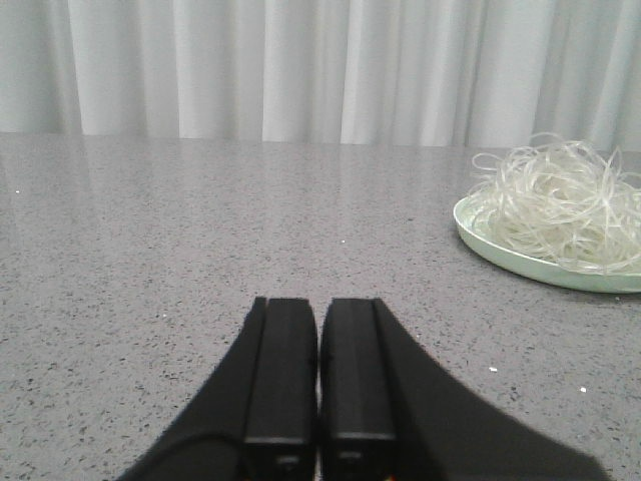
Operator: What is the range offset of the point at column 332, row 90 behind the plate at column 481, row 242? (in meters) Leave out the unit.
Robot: 0.401
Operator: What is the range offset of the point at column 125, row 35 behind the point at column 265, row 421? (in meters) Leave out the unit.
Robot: 0.682
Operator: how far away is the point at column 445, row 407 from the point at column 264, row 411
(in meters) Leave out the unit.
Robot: 0.027
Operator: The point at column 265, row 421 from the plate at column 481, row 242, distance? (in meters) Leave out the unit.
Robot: 0.329
